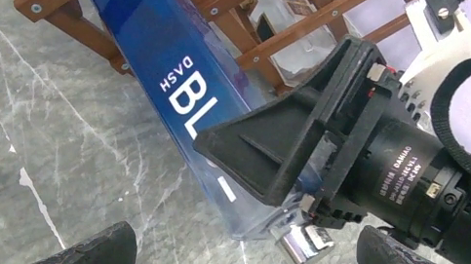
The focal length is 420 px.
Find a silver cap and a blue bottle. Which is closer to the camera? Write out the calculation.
Silver cap: pixel (307, 244), depth ≈ 25.7 cm
Blue bottle: pixel (201, 91), depth ≈ 28.6 cm
Compare the depths: 25.7 < 28.6
Closer: silver cap
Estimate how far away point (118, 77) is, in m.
0.515
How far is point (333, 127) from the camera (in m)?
0.225
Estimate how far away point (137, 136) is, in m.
0.483
